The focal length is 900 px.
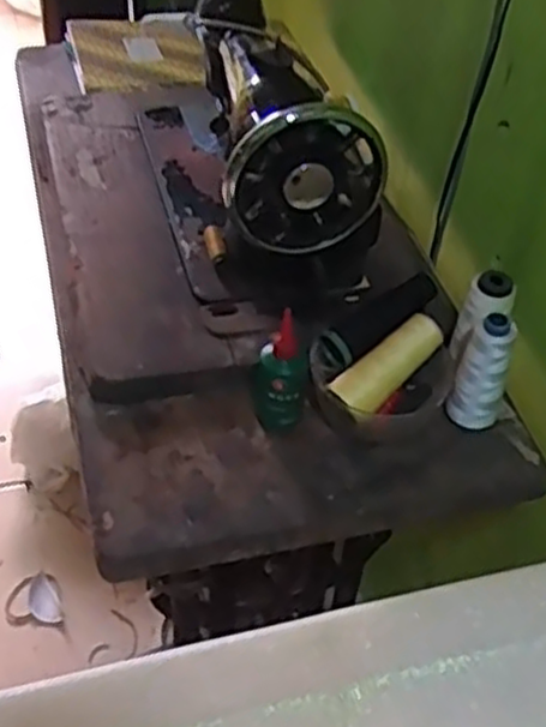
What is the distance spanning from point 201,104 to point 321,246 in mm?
421

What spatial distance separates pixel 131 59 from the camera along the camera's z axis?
123.6 centimetres

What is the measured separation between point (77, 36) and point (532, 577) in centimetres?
96.8

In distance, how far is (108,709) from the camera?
0.582m

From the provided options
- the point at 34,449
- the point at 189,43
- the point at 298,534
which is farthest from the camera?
the point at 34,449

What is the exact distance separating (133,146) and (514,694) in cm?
73.6

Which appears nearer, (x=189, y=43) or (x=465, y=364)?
(x=465, y=364)

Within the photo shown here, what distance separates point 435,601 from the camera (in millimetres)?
654

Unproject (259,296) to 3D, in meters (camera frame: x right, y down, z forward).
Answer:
(-0.012, -0.063, 0.853)

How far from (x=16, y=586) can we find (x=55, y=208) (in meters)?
0.791

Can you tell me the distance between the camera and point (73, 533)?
159.1cm

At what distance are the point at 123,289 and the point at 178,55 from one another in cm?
49.6

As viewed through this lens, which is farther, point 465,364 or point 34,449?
point 34,449

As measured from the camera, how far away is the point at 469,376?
772mm

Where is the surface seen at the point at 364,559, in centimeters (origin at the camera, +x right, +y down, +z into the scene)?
(11.4, 24.5, 110.4)

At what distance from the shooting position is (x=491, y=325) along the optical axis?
29.05 inches

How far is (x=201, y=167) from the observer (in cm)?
104.8

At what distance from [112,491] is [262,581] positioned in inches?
16.70

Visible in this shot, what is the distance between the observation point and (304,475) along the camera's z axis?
2.463 feet

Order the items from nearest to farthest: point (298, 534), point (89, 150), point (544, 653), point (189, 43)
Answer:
point (544, 653)
point (298, 534)
point (89, 150)
point (189, 43)

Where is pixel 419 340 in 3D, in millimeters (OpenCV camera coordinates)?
(127, -20, 773)

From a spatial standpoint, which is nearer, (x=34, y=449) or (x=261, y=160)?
(x=261, y=160)

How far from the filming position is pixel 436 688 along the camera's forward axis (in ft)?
1.999
